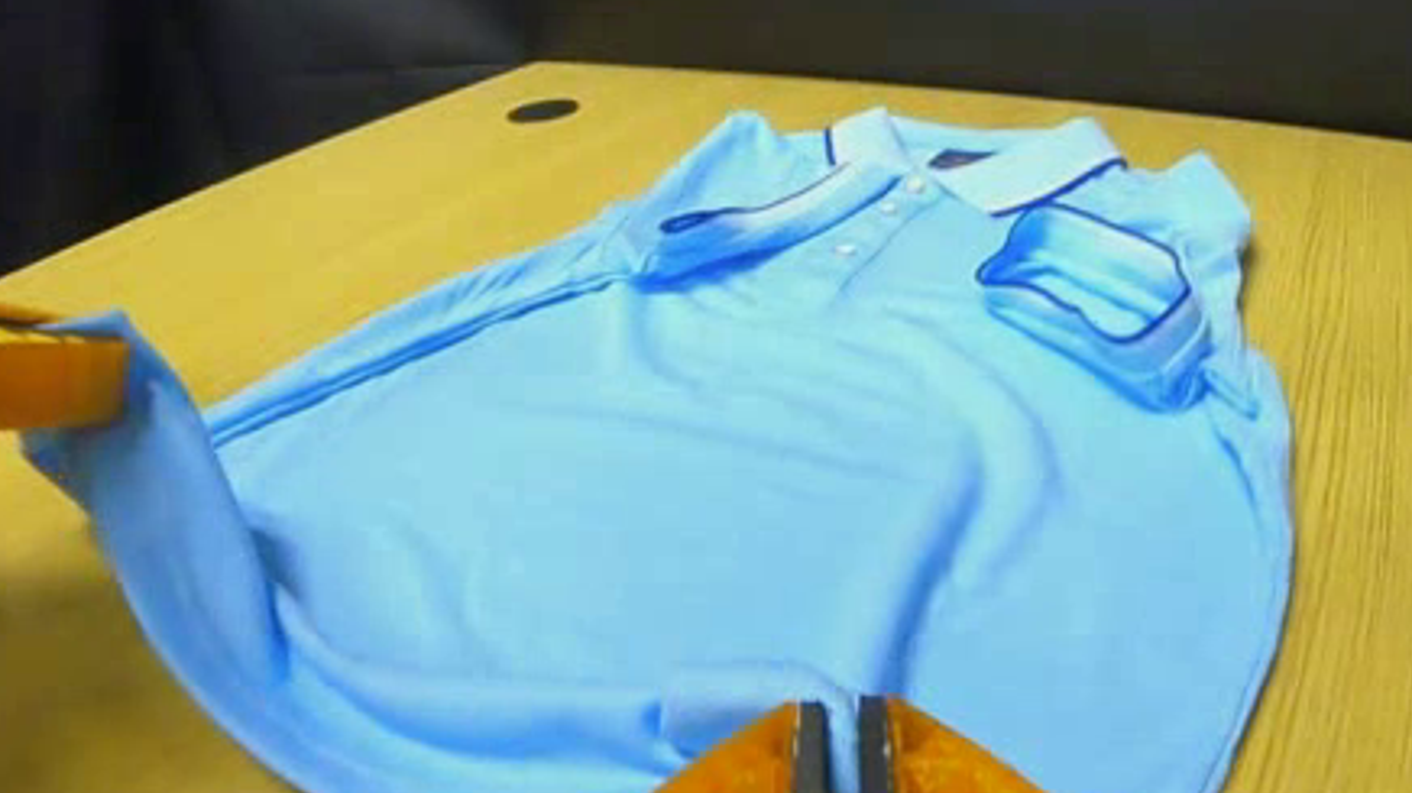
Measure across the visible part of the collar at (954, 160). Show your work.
True span ≈ 15.9 cm
Edges: (829, 155), (1104, 168)
Span in pixels = √((1104 − 829)² + (168 − 155)²) = 275 px
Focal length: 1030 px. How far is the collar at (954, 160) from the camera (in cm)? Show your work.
Distance = focal length × true span / span in pixels = 1030 × 15.9 / 275 = 59.6 cm
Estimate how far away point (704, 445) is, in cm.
34.4
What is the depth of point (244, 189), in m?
0.638
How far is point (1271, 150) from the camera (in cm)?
59.5
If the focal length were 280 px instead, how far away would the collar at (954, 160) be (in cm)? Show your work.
Distance = focal length × true span / span in pixels = 280 × 15.9 / 275 = 16.2 cm
